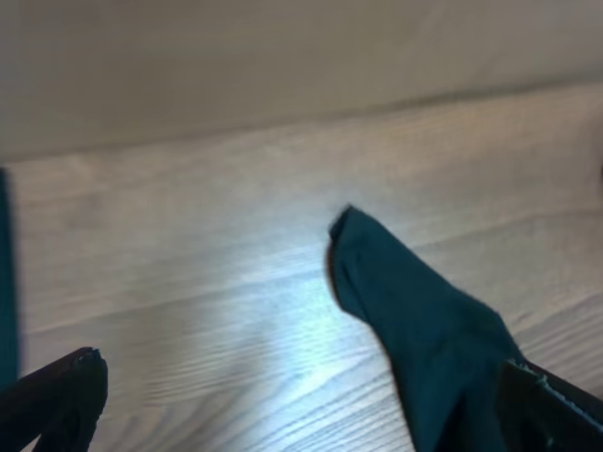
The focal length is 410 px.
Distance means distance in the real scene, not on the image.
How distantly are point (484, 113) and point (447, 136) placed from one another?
0.203 feet

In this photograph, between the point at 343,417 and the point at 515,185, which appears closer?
the point at 343,417

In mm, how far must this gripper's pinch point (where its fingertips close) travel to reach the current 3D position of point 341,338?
309

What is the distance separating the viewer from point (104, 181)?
0.400 meters

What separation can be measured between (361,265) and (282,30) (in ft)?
0.741

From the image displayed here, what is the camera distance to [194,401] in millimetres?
360

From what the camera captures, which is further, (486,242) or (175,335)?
(486,242)

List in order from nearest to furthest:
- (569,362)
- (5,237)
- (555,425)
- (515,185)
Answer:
(555,425), (5,237), (569,362), (515,185)

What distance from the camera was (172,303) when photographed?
379 millimetres

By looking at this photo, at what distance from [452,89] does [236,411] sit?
1.347 ft

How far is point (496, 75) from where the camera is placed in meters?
0.459

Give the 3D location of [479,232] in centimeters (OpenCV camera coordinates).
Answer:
(19.5, 0.8, 44.5)

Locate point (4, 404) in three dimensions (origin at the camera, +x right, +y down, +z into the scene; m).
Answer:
(-0.048, 0.029, 0.066)

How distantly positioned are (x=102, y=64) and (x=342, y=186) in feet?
0.815

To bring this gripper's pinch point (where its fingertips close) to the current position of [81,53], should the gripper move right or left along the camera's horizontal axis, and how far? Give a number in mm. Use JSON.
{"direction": "left", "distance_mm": 142}

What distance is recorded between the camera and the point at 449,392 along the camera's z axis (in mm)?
384

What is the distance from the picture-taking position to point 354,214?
424mm

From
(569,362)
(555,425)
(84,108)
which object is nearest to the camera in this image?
(555,425)

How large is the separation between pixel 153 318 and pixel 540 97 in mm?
519

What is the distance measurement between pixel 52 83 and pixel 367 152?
0.299 m

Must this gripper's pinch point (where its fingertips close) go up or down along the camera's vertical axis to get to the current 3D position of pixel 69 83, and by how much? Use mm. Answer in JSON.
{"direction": "up", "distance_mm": 136}

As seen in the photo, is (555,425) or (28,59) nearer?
(555,425)

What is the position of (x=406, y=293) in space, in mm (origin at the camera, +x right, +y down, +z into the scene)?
(104, 67, 405)

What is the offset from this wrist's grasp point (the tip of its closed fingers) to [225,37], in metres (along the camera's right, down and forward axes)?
(-0.052, -0.164, 0.185)

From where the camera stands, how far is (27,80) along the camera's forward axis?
0.915ft

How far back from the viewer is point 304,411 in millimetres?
371

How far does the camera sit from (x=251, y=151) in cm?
43.2
